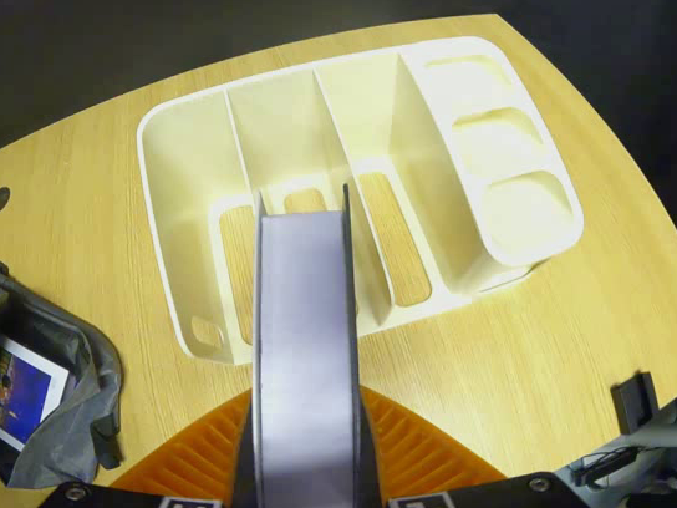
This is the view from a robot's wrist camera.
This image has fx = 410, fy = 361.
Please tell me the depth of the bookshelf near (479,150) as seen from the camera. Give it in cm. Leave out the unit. 30.4
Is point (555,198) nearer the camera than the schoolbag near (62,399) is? Yes
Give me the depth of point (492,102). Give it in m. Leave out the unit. 0.308
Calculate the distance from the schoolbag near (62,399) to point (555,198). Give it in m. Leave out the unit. 0.560
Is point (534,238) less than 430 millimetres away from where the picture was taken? Yes
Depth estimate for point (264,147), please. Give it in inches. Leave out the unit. 15.4
